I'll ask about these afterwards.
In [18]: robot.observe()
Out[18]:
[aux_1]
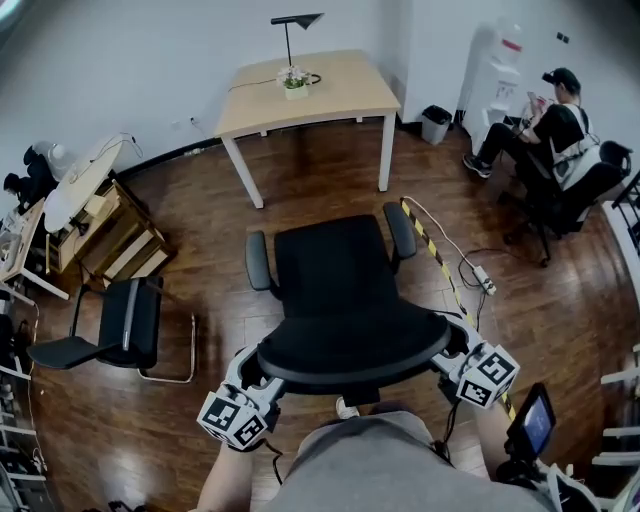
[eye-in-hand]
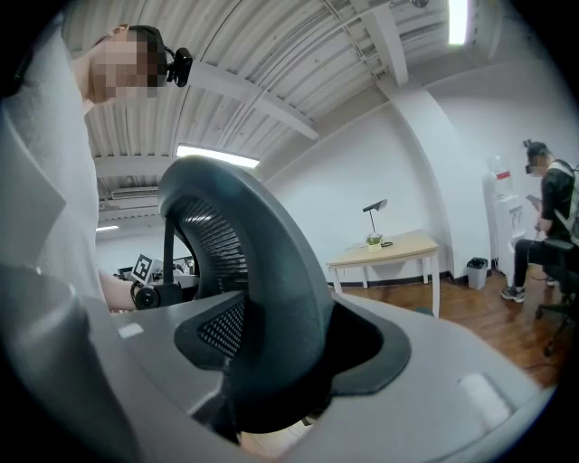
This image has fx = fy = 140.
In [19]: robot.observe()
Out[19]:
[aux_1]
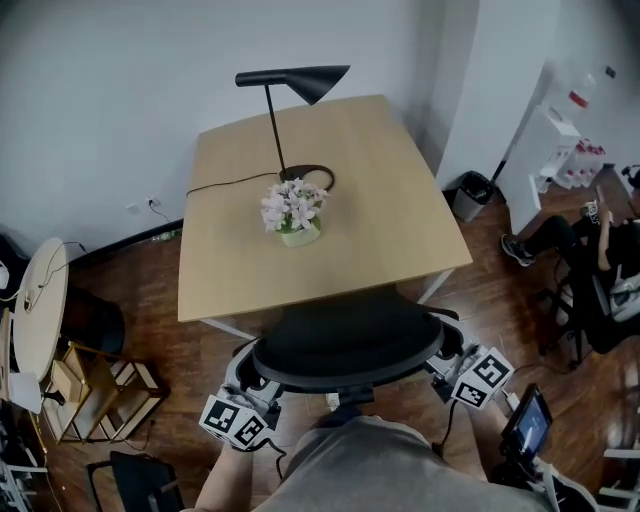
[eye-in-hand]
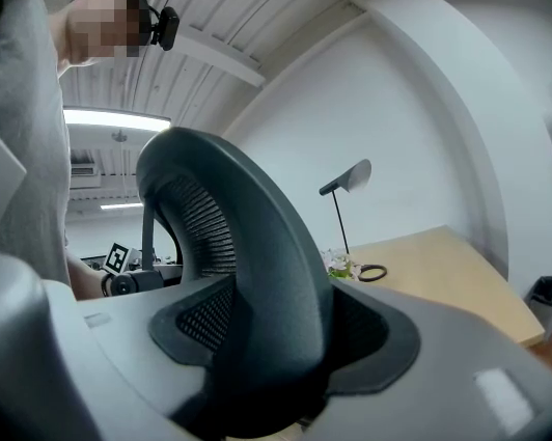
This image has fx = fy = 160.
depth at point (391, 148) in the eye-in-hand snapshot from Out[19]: 0.84 m
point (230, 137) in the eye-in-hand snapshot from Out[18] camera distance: 1.64 m
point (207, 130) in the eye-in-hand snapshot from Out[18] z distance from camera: 1.57 m
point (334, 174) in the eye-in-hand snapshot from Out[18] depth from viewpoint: 2.07 m
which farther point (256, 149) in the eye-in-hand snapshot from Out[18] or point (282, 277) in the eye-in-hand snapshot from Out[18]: point (256, 149) in the eye-in-hand snapshot from Out[18]
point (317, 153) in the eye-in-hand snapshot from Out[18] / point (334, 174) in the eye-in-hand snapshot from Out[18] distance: 0.52 m
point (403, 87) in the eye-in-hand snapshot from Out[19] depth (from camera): 0.66 m
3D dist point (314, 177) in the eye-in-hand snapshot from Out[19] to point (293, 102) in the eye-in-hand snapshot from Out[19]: 0.80 m
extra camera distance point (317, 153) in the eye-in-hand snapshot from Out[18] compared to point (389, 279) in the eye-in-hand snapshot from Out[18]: 0.56 m
